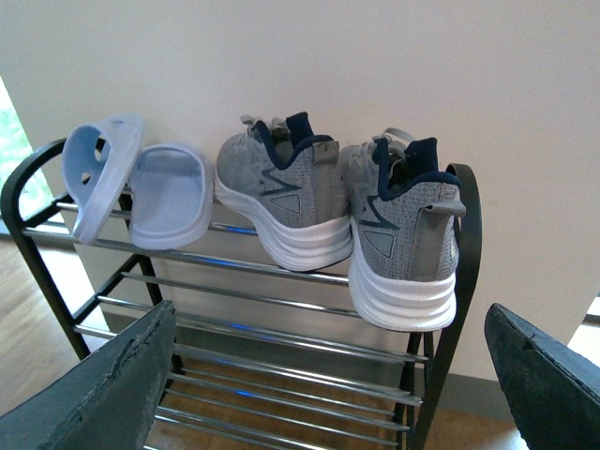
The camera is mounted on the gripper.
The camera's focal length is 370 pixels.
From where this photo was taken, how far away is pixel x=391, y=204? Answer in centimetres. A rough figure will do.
Around 27cm.

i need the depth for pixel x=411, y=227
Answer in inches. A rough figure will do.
Estimated at 10in.

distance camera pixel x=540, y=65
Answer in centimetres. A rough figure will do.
Pixel x=540, y=65 sits about 43cm away.

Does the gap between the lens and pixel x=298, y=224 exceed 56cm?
no

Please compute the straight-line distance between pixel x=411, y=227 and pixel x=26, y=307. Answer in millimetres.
Approximately 1181mm.

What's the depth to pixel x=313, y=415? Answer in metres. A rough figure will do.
Close to 0.79m.

